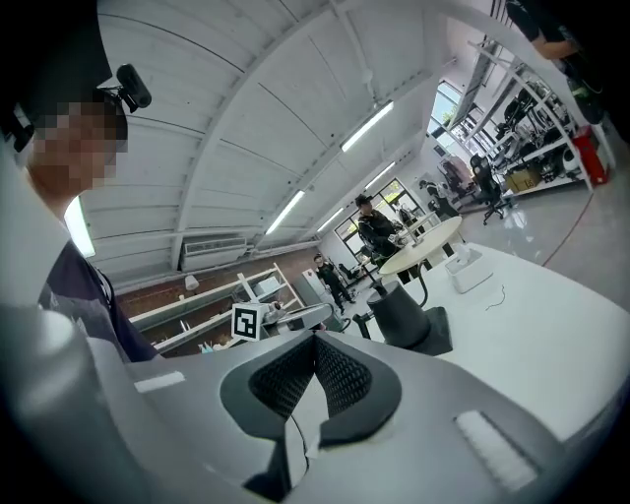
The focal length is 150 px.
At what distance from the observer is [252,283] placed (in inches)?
117.14

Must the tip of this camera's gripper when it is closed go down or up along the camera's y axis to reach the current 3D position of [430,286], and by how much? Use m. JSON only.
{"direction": "down", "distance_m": 0.076}

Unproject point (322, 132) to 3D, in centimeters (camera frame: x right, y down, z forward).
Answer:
(11.7, -199.0, 197.7)

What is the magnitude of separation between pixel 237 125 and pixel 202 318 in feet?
9.67

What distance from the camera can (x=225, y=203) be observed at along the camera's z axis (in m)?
2.14

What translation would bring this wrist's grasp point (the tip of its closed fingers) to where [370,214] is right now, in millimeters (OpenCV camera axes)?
(780, -643, 1849)

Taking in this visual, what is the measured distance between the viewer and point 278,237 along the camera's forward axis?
14.581 ft

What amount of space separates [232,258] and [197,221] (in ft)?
4.14

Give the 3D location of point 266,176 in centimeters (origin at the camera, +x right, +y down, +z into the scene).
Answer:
(-79.8, -130.8, 220.1)

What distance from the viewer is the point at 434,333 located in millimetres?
288

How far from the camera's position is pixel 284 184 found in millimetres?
2656

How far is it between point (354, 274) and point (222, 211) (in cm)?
458.6

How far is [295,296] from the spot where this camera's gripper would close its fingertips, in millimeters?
3335

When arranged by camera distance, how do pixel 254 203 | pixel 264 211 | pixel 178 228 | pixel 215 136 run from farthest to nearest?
pixel 264 211
pixel 254 203
pixel 178 228
pixel 215 136

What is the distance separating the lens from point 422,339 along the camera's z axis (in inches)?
11.72

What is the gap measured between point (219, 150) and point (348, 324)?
11.322 ft

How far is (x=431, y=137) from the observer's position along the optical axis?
377.4 cm

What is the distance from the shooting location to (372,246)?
2045 mm

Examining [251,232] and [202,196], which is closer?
[202,196]

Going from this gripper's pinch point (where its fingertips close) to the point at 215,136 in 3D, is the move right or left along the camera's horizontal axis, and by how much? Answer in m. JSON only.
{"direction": "left", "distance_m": 0.961}

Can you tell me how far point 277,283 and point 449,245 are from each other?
3.04 m

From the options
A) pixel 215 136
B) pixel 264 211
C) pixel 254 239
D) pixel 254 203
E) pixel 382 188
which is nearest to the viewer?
pixel 215 136

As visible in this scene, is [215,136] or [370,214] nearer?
[215,136]

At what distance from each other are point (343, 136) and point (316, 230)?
131.22 inches

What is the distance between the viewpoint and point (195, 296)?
1831 millimetres

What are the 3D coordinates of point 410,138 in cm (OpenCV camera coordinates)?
(265.5, -327.7, 304.9)

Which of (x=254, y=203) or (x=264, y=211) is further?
(x=264, y=211)
